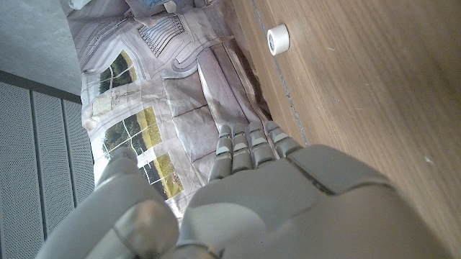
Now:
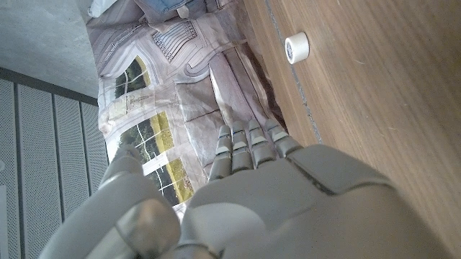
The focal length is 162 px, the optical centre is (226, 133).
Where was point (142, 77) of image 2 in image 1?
[128, 72]
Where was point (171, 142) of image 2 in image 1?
[159, 138]
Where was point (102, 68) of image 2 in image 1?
[85, 63]
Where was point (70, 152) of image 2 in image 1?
[52, 151]
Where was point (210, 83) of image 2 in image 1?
[198, 79]
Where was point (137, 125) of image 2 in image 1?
[123, 121]
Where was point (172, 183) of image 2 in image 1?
[160, 179]
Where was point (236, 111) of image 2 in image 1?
[224, 106]
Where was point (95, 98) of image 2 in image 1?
[78, 96]
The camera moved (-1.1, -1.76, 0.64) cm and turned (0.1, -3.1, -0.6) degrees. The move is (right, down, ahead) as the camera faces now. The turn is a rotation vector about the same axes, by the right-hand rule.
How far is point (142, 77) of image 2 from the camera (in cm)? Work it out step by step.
Match in image 1: (128, 72)
Lens distortion: small, but non-square pixels can throw off triangulation
Estimated depth ≈ 77.8 cm
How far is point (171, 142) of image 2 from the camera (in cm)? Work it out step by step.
Match in image 1: (159, 138)
Lens distortion: small
Without the rotation = (159, 138) rotated by (-0.1, 3.1, 0.6) degrees = (169, 138)
Disparity in y = 138 − 142 = -4 px, too small to triangulate
Estimated depth ≈ 60.7 cm
